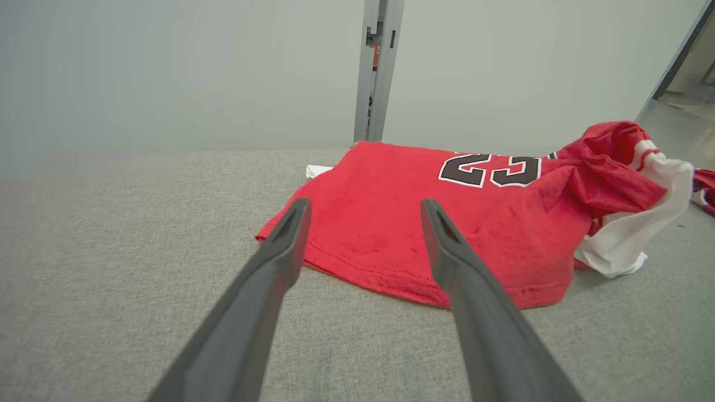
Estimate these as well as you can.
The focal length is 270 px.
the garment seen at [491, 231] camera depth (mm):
202
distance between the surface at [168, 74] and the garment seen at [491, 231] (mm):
620
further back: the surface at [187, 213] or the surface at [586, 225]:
surface at [187, 213]
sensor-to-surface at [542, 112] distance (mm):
780
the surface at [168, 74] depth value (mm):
517
